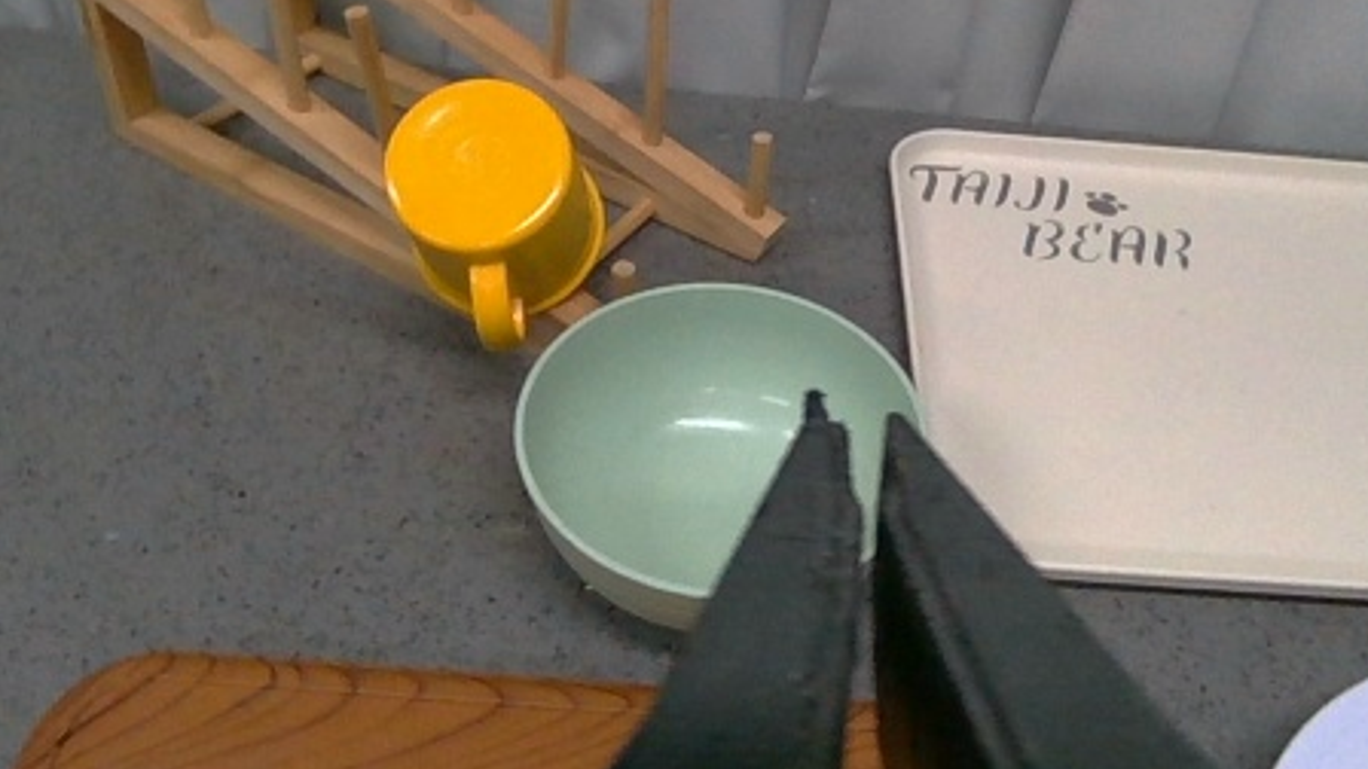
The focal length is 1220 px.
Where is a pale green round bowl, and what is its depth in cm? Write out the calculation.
Pixel: (658, 416)
Opposite edges: (538, 510), (896, 361)
Apparent size = sqrt((896 - 538)^2 + (510 - 361)^2) = 388 px
True size ≈ 13.3 cm
Distance from the camera = focal length * true size / apparent size = 1220 * 13.3 / 388 = 41.8 cm
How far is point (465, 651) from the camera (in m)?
0.39
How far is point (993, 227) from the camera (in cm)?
60.1
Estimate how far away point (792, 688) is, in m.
0.07
